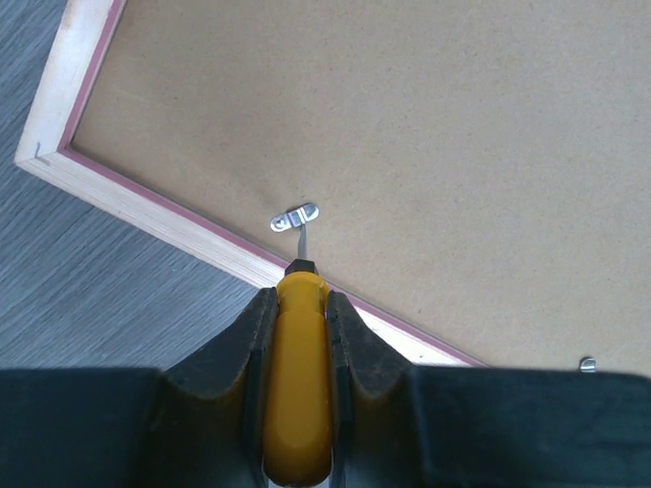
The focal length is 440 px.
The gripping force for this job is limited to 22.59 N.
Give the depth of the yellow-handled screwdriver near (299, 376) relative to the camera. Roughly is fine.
roughly 96 mm
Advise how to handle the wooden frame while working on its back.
Keep it flat and steady, and avoid pressing hard on the back panel.
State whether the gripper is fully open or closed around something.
Closed around something
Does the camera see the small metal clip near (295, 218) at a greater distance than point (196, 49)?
yes
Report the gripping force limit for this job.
The gripping force limit is 22.59 N.
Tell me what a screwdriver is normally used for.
Turning screws
